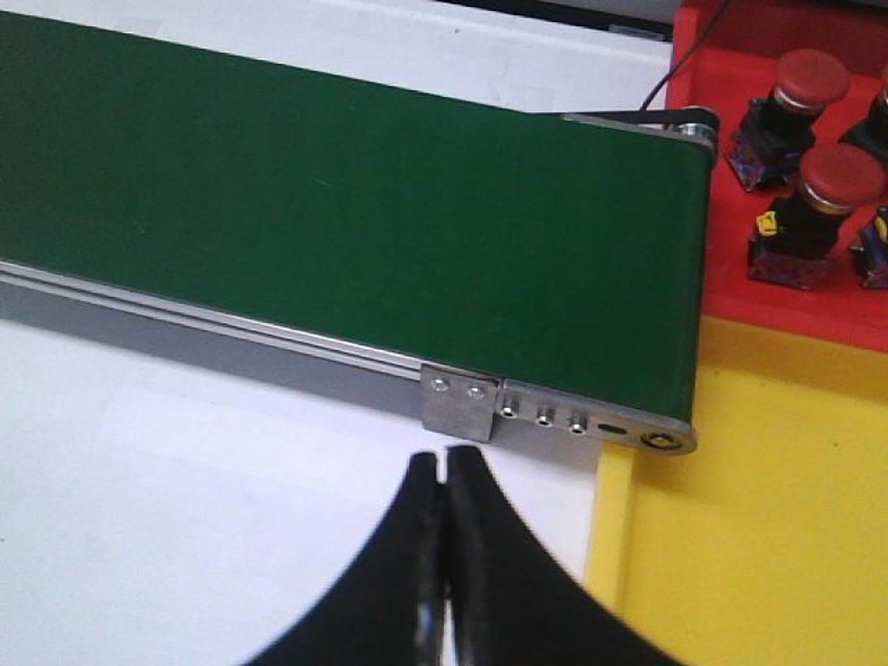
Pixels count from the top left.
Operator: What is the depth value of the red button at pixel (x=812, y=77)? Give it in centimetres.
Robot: 35.8 cm
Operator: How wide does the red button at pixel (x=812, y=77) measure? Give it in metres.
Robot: 0.037 m
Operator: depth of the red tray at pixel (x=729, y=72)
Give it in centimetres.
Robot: 46.9 cm
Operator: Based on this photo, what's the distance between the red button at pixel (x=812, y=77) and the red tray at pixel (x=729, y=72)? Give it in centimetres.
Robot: 11.9 cm
